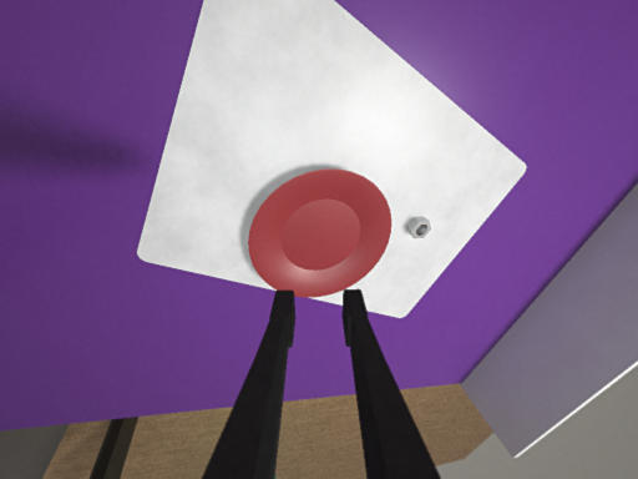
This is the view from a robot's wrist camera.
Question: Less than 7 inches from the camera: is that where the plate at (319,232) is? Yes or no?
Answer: No.

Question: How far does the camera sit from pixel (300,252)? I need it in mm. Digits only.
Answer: 396

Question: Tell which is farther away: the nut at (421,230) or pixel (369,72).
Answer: nut at (421,230)

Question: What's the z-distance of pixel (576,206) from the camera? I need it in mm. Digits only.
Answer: 516

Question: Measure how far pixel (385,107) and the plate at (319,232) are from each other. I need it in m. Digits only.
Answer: 0.187

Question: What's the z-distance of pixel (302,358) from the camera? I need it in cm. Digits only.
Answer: 54.1

